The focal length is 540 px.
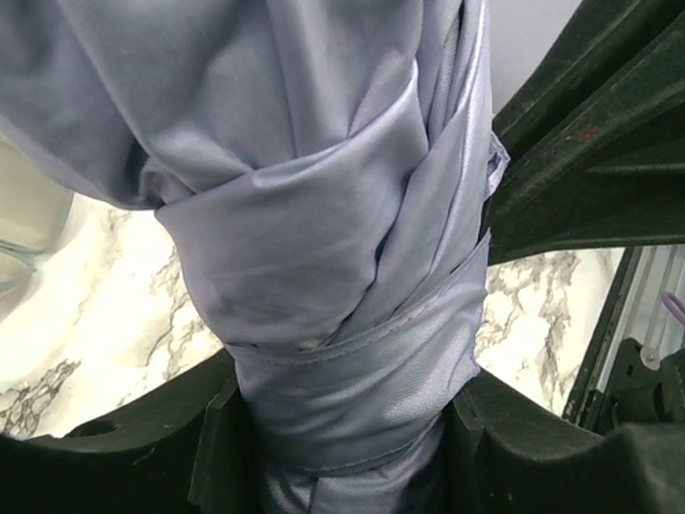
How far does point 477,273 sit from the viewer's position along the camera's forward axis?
0.301 ft

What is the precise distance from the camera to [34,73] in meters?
0.063

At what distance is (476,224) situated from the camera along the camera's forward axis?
8.8cm

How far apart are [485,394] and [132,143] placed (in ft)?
0.218

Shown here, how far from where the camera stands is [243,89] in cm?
6.5

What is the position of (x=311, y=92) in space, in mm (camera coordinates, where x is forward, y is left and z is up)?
(64, 4, 19)

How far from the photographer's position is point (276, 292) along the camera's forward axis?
0.076m

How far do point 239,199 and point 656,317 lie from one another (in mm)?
714

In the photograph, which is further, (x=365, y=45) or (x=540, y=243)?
(x=540, y=243)

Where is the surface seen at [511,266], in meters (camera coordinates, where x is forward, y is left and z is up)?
(0.602, -0.193, -0.011)

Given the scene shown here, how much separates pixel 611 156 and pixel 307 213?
77 millimetres

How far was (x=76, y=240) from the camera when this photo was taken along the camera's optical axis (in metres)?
0.448

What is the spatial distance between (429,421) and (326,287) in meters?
0.031

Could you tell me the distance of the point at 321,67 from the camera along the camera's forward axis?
6.3 centimetres

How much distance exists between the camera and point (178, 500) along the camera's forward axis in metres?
0.062

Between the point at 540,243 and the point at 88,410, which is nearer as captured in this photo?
the point at 540,243

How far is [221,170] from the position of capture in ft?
0.220

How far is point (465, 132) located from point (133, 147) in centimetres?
4.5

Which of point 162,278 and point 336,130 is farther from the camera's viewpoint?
point 162,278

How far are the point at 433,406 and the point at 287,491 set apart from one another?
30 millimetres

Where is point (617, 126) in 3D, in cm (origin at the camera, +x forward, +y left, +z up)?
(10.1, -5.3, 2.5)

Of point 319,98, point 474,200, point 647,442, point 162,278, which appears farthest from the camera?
point 162,278

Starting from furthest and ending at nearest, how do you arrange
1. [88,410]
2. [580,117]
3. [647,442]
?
[88,410] > [580,117] > [647,442]
